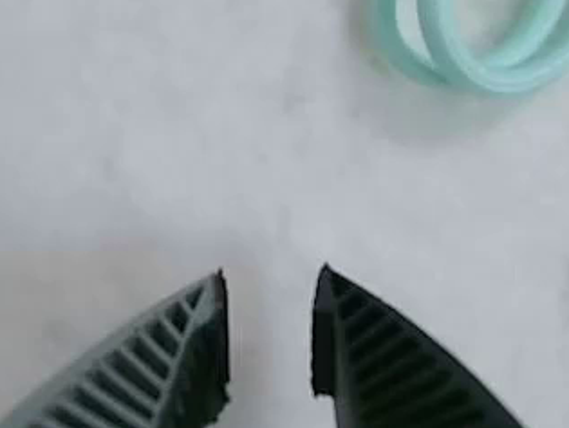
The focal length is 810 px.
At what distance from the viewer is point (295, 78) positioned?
0.528 feet

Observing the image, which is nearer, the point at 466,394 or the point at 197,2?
the point at 466,394

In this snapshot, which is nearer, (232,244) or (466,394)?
(466,394)

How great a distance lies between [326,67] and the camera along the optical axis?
0.528 feet

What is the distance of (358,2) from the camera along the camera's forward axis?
6.36 inches

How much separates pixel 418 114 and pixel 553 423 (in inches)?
2.41

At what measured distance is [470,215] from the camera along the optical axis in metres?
0.157

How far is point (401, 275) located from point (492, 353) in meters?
0.021

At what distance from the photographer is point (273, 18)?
16.2cm

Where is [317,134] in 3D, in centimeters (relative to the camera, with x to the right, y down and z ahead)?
(0.6, -1.6, 16.0)

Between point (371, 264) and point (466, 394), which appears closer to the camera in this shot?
point (466, 394)

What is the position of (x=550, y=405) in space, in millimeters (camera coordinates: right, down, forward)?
(48, 34, 152)

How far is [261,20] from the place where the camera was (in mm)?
162

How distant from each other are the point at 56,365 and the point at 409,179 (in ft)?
0.249

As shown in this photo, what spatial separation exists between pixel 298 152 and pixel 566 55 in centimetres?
5.4

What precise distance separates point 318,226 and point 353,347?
4.4 centimetres

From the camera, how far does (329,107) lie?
6.30 inches

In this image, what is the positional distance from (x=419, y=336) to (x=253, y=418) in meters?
0.049

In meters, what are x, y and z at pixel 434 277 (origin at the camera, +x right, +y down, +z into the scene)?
(0.028, 0.012, 0.156)

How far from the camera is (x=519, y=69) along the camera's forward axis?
0.154 meters

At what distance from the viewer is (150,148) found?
6.35 inches
